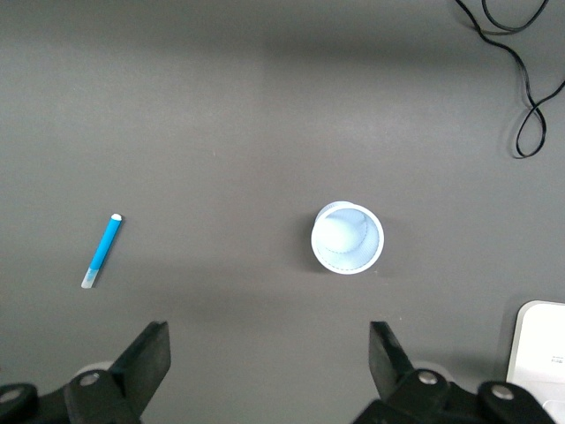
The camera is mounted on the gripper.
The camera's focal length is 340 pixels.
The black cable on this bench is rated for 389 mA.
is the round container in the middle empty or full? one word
Empty
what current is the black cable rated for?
389 mA
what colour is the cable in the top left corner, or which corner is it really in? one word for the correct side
Right
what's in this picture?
A grey surface seen from above with a pale cup, a blue marker-like stick, a black cable, part of a white object at the right edge, and two black gripper fingers at the bottom.
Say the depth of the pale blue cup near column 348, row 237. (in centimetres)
52.6
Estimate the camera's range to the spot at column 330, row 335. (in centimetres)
55.2
